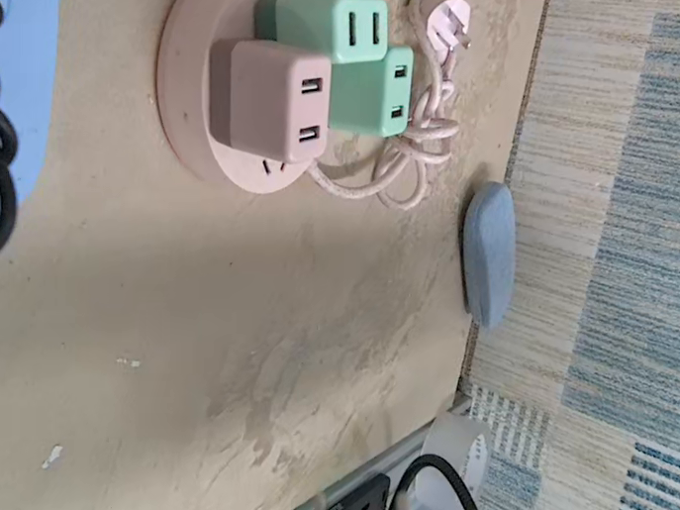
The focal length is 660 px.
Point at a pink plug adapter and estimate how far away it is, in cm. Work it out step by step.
Position in the image: (269, 82)
Edge pixels: (209, 96), (329, 106)
Span in pixels = √((329 - 209)² + (106 - 96)²) = 120 px
Real span ≈ 5.3 cm
Distance from the camera = focal length · real span / span in pixels = 660 · 5.3 / 120 = 29.1 cm
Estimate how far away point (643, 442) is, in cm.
69.2
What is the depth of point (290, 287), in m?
0.432
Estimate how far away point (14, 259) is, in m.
0.260
